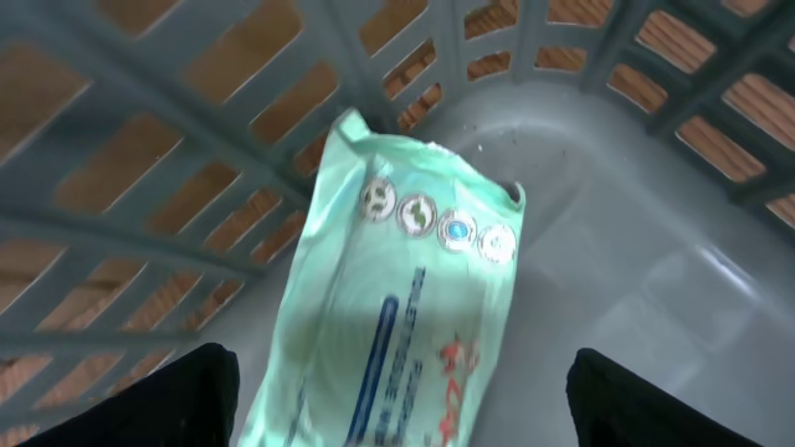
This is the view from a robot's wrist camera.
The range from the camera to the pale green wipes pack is 12.8 centimeters.
